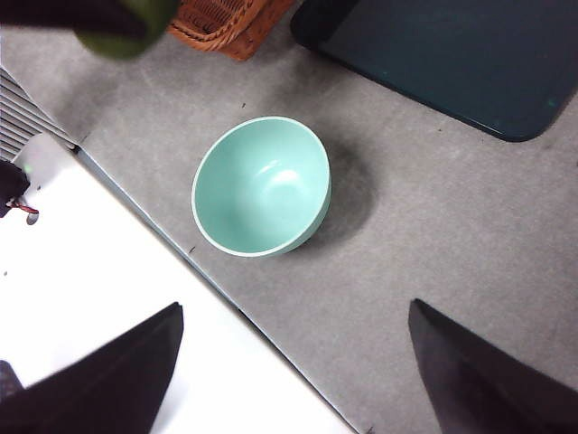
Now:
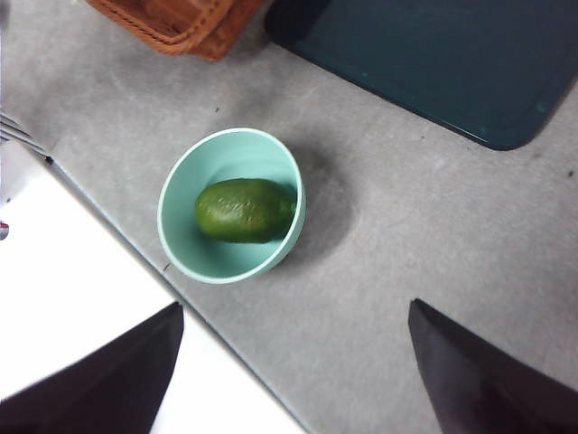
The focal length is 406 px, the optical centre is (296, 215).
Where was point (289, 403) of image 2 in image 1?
[309, 376]
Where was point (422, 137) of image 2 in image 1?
[439, 130]
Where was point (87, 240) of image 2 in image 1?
[115, 224]
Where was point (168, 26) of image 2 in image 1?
[199, 28]
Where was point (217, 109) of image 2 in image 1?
[243, 105]
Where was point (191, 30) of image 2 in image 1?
[225, 28]
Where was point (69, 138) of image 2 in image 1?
[99, 131]
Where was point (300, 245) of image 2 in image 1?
[322, 229]
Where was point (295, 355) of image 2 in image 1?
[316, 331]
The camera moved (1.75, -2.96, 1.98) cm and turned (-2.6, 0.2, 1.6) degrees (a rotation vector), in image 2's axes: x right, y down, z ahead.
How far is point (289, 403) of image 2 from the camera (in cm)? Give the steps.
Same point in image 1: (309, 376)
Lens distortion: small
With the camera's turn undone = (309, 376) rotated by (2.6, -0.2, -1.6) degrees = (312, 355)
Disparity in y = 355 − 403 = -48 px
Pixels from centre = 355 − 215 = 140 px
Depth = (focal length × move down − pixels from centre × move ahead) / disparity = (406 × (-2.96) − 140 × 1.98) / (-48) = (-1201.76 − 277.2) / (-48) = -1478.96 / (-48) = 30.8 cm
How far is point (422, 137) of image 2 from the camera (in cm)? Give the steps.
Same point in image 1: (439, 130)
Lens distortion: small
With the camera's turn undone = (439, 130) rotated by (2.6, -0.2, -1.6) degrees = (436, 107)
Disparity in y = 107 − 137 = -30 px
Pixels from centre = 107 − 215 = -108 px
Depth = (focal length × move down − pixels from centre × move ahead) / disparity = (406 × (-2.96) − (-108) × 1.98) / (-30) = (-1201.76 − (-213.84)) / (-30) = -987.92 / (-30) = 32.9 cm
